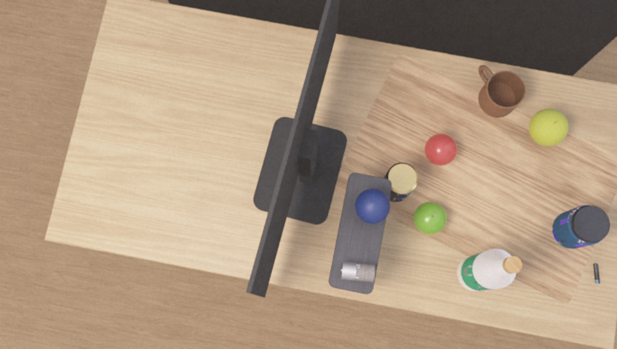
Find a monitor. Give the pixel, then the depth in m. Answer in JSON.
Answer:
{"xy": [298, 161], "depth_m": 1.352}

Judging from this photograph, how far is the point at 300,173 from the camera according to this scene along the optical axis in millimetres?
1470

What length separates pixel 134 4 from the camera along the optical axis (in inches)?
65.51

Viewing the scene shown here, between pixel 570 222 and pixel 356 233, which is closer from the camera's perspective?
pixel 356 233

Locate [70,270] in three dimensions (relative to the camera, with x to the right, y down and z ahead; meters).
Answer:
(-0.776, 0.313, 2.322)

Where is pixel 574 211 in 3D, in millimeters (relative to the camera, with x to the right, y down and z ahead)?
(548, 76, 1464)

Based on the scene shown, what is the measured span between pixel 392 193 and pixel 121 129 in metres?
0.628

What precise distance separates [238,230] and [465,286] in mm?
505

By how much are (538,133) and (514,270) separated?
41.6 cm

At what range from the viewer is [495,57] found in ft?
7.101

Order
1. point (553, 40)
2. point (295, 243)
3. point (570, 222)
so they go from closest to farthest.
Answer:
point (570, 222), point (295, 243), point (553, 40)

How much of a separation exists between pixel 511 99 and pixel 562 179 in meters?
0.210

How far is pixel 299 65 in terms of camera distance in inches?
64.38

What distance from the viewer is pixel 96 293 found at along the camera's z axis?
230.8 cm

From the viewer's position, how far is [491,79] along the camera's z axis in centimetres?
158.7

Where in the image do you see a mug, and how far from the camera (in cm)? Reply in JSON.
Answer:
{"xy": [500, 92], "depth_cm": 161.7}

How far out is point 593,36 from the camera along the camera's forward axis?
6.234 feet

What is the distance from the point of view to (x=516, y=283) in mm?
1541

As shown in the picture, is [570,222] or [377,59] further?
[377,59]
